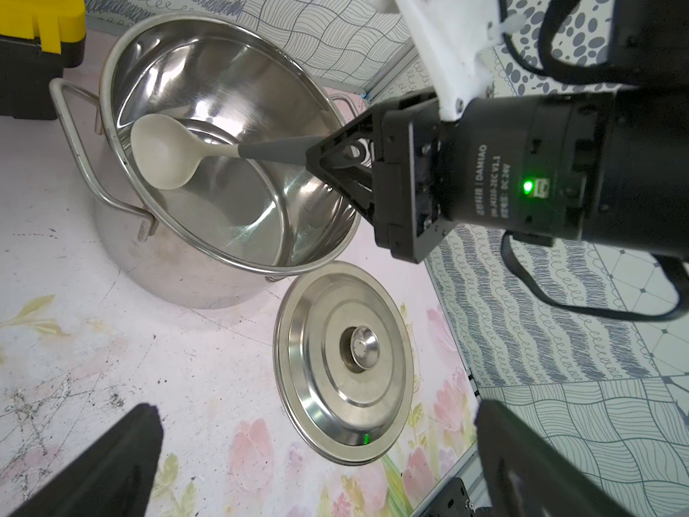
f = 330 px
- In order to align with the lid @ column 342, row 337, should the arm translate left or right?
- right
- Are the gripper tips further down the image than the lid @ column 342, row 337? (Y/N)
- Y.
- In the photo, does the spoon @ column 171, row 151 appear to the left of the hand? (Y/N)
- Y.
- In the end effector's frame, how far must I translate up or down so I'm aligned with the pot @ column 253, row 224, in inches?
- Move 5 in down.
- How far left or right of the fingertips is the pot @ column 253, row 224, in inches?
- Estimate: 4 in left.
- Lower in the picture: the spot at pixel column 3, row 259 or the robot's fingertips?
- In the picture, the robot's fingertips appear lower than the spot at pixel column 3, row 259.
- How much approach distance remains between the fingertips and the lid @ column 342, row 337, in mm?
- That'd be 305 mm.
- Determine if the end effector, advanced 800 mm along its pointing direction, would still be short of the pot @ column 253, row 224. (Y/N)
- N.
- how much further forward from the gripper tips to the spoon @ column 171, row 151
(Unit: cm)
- Roughly 31 cm ahead of the tips.
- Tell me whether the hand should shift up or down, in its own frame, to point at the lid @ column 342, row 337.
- You'd move down.
